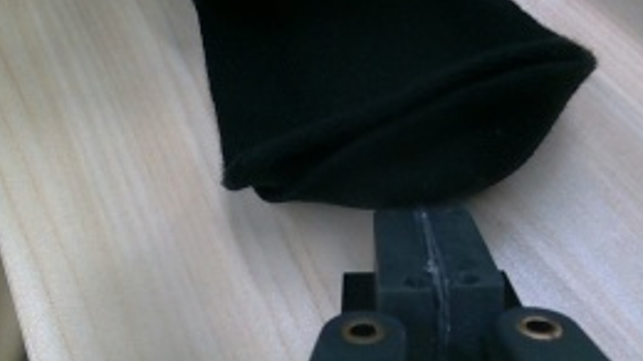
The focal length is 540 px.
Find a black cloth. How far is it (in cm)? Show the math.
Location: (399, 23)
Edge pixels: (206, 61), (592, 61)
Size in the image = 592 - 206 = 386 px
Real size ≈ 8.3 cm
Depth = focal length * real size / size in the image = 540 * 8.3 / 386 = 11.6 cm
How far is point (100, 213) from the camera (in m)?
0.13
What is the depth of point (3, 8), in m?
0.17
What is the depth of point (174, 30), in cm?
15.7
